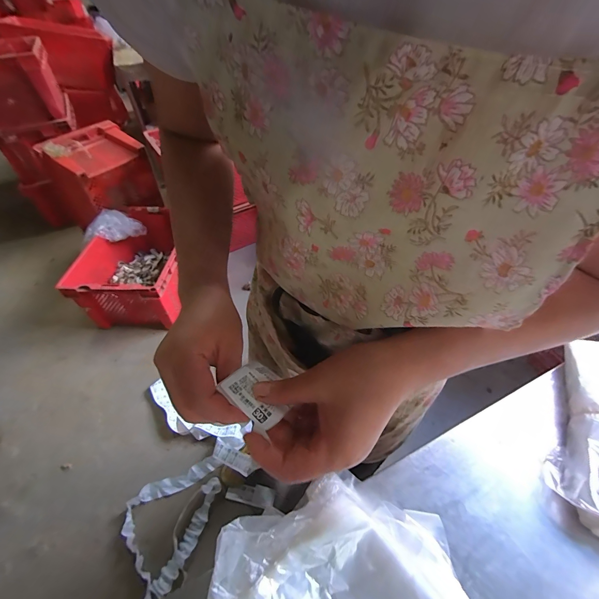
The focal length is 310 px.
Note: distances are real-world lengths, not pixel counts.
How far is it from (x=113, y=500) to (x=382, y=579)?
3.288 feet

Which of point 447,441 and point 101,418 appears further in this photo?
point 101,418

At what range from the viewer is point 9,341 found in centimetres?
128.6

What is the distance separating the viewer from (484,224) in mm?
153

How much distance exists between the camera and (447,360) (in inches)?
8.80

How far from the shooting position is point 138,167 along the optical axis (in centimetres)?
146.3

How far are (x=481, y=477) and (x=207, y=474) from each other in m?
0.91

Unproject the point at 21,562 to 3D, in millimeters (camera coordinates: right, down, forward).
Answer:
(-808, 765, 890)

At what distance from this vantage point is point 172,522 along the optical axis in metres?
0.93

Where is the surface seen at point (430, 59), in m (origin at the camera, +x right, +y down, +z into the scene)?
(0.052, -0.096, 0.122)

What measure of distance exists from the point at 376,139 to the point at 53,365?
5.266ft

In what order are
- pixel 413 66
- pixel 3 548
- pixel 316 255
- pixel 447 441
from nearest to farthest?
pixel 413 66 → pixel 316 255 → pixel 447 441 → pixel 3 548

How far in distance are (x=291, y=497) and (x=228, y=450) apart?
0.25 m

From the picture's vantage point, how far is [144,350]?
1270mm

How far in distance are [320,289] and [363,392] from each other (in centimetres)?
8.7

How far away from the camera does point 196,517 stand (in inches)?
36.31

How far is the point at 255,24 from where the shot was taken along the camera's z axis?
14.1 cm

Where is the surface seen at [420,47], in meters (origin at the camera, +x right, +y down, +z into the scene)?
(0.048, -0.100, 0.121)

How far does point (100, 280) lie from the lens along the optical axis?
4.437 ft

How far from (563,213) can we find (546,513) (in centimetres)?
36.3

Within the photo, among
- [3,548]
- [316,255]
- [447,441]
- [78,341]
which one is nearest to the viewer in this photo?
[316,255]

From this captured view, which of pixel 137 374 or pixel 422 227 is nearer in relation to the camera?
pixel 422 227

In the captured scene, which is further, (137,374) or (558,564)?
(137,374)
